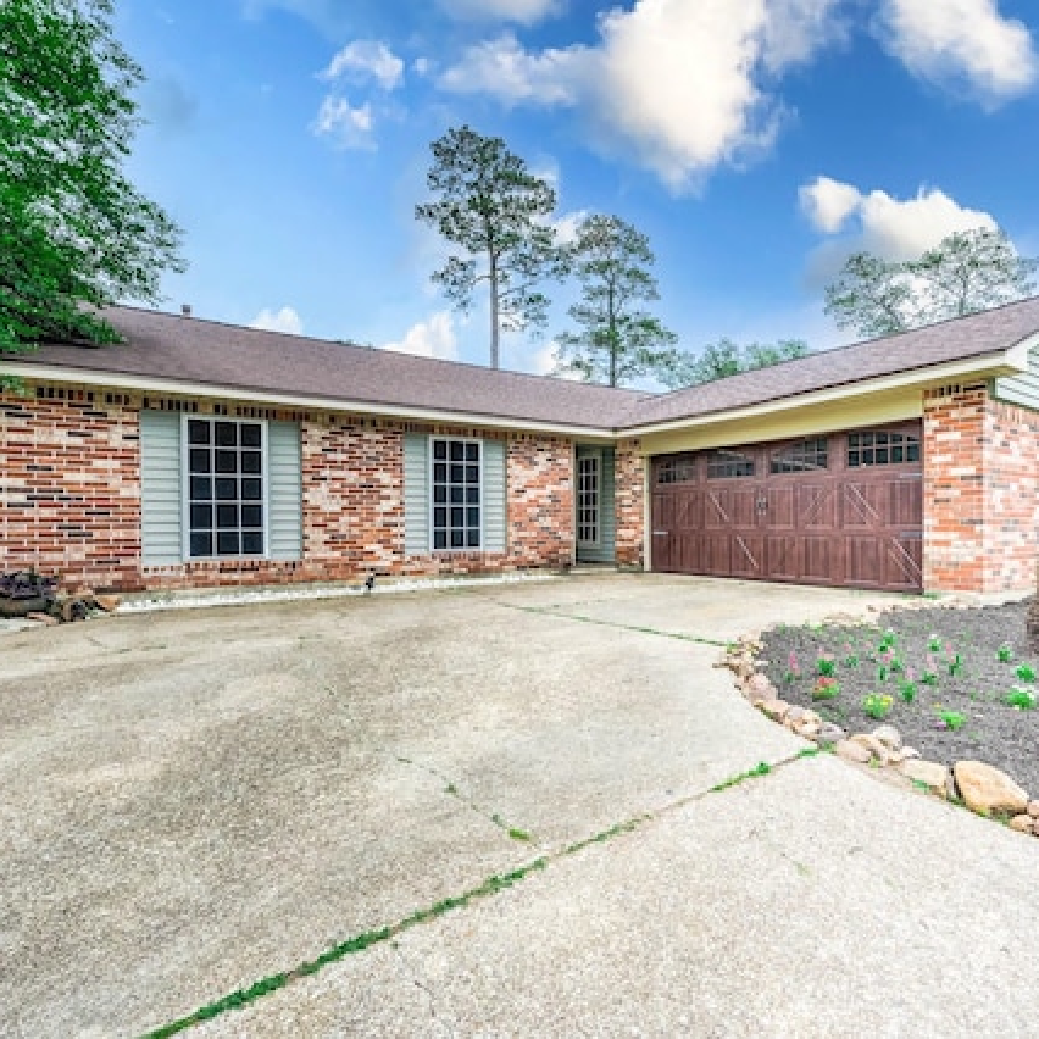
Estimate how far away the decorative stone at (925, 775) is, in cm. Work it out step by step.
Opposite edges: (900, 764), (954, 793)
Physical span ~ 25.6 cm
Apparent span = sqrt((954 - 900)**2 + (793 - 764)**2) = 61 px
Focal length ~ 610 px
Distance from the camera = focal length * physical span / apparent span = 610 * 25.6 / 61 = 256.0 cm
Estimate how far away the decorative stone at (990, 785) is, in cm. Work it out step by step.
Opposite edges: (951, 773), (1029, 801)
Physical span ~ 32.4 cm
Apparent span = sqrt((1029 - 951)**2 + (801 - 773)**2) = 83 px
Distance from the camera = focal length * physical span / apparent span = 610 * 32.4 / 83 = 238.1 cm
